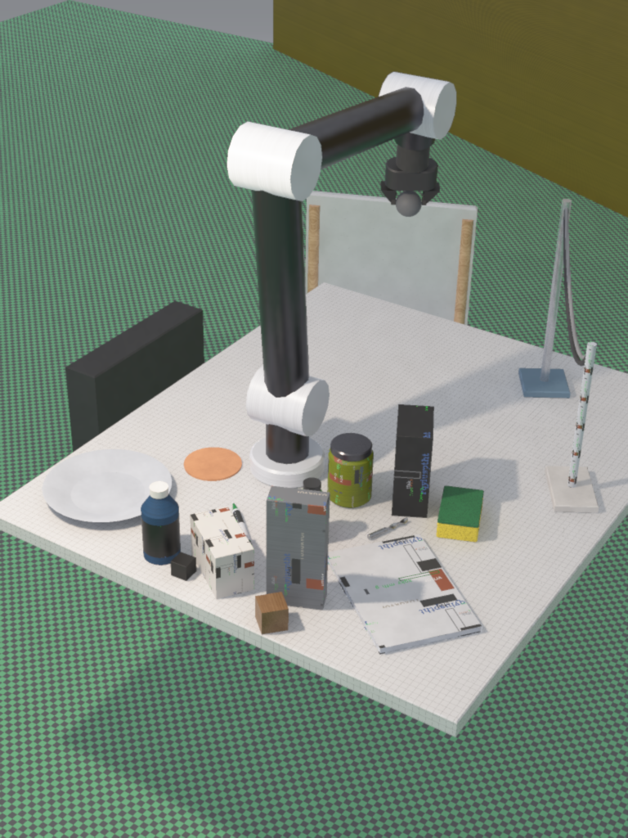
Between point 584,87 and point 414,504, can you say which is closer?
point 414,504

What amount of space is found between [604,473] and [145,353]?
157.7 cm

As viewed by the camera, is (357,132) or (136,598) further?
(136,598)

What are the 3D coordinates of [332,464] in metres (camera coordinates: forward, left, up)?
(2.321, -0.031, -0.077)

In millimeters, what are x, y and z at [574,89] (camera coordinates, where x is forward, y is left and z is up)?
(5449, -1041, 1316)

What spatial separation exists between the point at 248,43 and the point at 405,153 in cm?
503.8

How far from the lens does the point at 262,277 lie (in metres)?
2.200

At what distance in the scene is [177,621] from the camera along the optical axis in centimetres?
327.8

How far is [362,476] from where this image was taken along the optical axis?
232.0cm

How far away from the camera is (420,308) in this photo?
3.462 metres

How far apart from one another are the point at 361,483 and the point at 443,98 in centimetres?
70.2

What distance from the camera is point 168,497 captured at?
7.127ft

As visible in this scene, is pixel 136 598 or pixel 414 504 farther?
pixel 136 598

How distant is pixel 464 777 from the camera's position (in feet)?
9.424

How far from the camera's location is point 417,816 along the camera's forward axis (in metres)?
2.779

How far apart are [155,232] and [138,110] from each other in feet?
4.589

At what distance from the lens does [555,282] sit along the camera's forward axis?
102.13 inches
